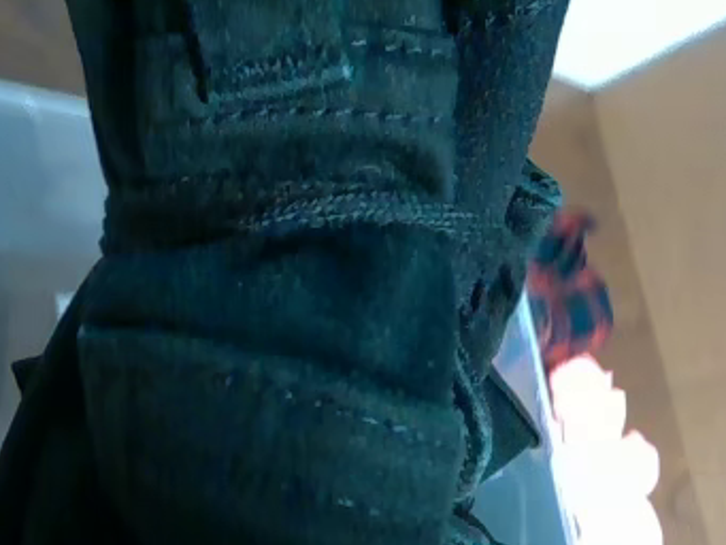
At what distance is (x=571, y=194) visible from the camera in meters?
0.883

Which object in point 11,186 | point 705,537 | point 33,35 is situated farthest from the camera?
point 705,537

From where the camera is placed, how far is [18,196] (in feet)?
1.184

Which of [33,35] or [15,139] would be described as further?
[33,35]

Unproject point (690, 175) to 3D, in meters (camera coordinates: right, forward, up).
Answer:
(0.418, 0.947, 0.123)

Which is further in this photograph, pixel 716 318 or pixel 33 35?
pixel 716 318

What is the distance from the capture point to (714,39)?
935 millimetres

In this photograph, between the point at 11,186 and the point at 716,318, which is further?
the point at 716,318

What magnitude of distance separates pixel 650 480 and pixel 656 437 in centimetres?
13.6

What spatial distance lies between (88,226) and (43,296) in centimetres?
5.4

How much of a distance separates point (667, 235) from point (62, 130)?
0.808 m

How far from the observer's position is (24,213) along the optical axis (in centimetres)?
36.0

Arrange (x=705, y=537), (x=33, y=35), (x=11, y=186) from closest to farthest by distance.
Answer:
1. (x=11, y=186)
2. (x=33, y=35)
3. (x=705, y=537)

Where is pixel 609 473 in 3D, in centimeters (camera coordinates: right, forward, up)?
(24.8, 71.9, -20.5)

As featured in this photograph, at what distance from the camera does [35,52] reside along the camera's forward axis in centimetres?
40.0

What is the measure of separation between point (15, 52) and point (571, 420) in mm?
576

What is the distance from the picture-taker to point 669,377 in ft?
3.136

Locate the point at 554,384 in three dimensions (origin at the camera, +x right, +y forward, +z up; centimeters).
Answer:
(18.3, 68.7, -10.9)

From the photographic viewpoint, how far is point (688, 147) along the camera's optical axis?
95.0 centimetres

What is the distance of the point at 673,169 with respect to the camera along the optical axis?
37.77 inches

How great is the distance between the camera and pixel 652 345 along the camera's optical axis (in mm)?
944

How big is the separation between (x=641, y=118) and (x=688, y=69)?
0.077 m

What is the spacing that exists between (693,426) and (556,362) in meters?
0.358
